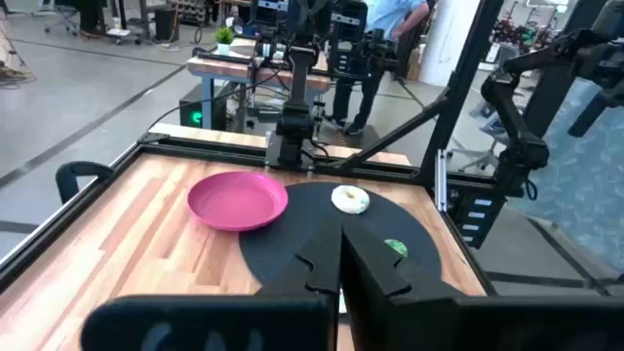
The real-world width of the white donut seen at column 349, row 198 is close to 8.2 cm.
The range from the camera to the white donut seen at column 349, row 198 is 69.8 cm.
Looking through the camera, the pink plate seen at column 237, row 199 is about 66.8 cm away.
